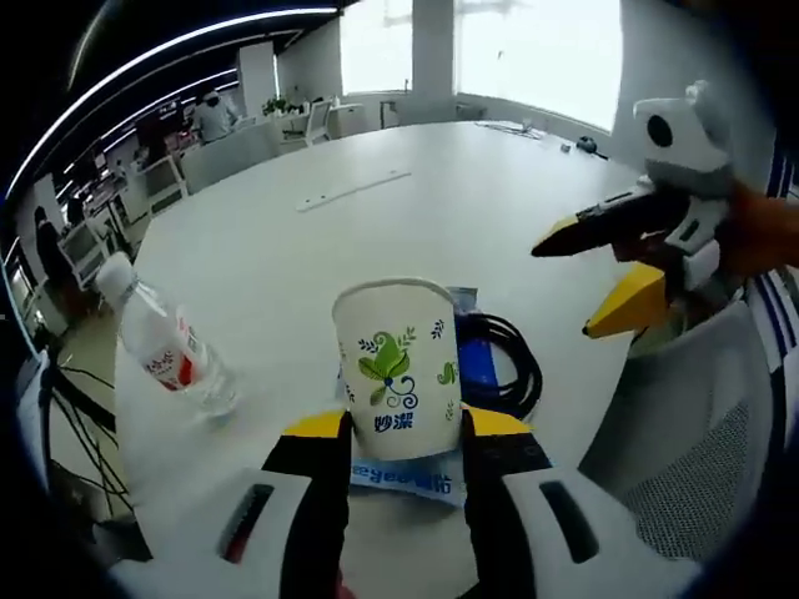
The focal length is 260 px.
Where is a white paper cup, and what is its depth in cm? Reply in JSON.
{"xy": [397, 370], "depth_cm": 10.3}
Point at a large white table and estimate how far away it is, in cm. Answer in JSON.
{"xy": [411, 225], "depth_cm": 41.6}
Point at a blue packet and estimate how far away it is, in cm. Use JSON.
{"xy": [473, 374], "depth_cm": 21.1}
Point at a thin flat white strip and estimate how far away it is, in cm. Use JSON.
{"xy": [352, 190], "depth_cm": 52.4}
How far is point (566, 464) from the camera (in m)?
0.161
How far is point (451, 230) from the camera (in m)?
0.403
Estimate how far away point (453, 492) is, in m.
0.150
